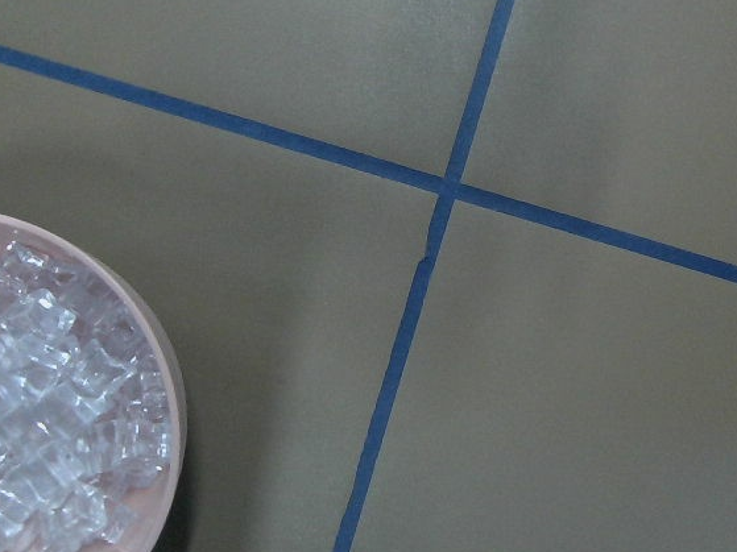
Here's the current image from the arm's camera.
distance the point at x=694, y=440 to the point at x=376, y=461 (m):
0.194
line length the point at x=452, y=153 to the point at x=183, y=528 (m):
0.275
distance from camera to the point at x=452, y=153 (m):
0.362
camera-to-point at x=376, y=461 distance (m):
0.364
